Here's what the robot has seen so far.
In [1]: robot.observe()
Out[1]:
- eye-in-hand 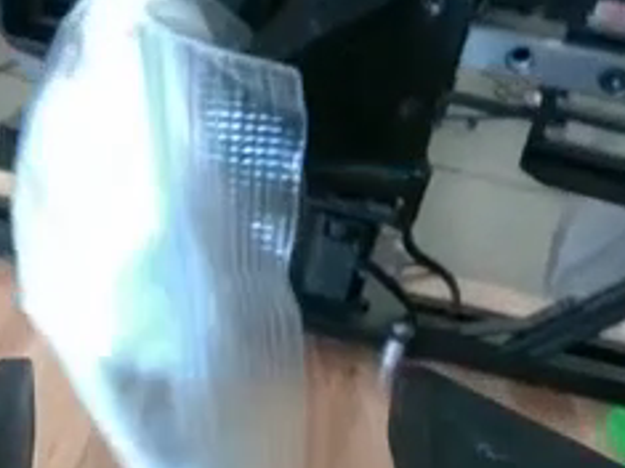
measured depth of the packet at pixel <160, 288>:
0.119 metres.
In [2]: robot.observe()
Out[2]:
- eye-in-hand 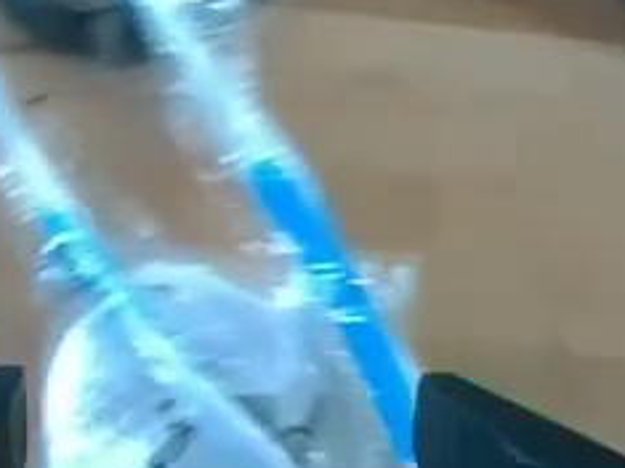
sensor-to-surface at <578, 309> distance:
0.235 metres.
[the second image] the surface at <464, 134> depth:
0.239 metres.
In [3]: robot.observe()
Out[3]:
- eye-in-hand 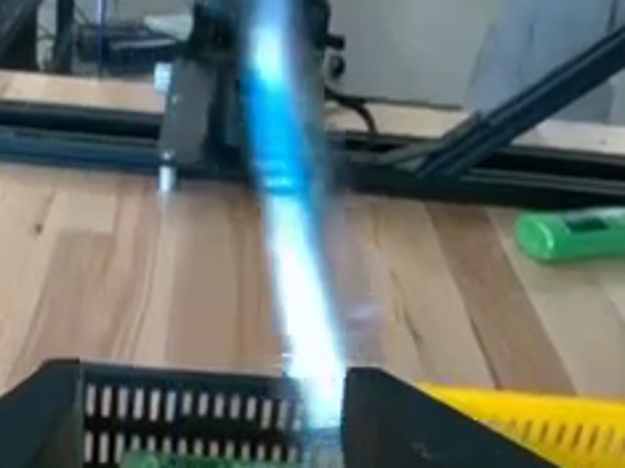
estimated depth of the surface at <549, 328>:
0.548 metres.
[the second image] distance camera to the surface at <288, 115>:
0.228 metres.
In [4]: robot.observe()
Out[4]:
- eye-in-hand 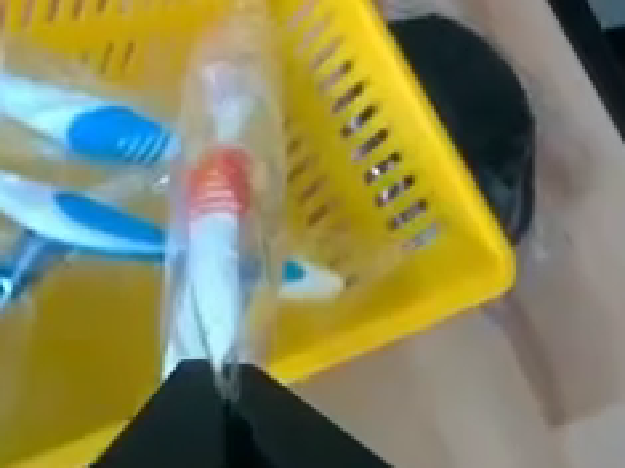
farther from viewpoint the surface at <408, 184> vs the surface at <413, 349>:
The surface at <413, 349>.
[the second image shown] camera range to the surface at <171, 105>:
0.221 metres.
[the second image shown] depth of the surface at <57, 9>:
0.208 metres.
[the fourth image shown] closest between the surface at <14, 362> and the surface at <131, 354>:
The surface at <14, 362>.
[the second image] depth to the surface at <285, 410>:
0.181 metres.
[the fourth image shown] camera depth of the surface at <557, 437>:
0.281 metres.
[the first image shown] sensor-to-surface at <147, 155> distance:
0.119 metres.
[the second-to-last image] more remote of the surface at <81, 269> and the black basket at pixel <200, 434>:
The surface at <81, 269>.
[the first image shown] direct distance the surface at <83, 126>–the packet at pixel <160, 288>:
0.026 metres.
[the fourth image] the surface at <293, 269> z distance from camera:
0.214 metres.
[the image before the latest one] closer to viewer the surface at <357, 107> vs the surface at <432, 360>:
The surface at <432, 360>.
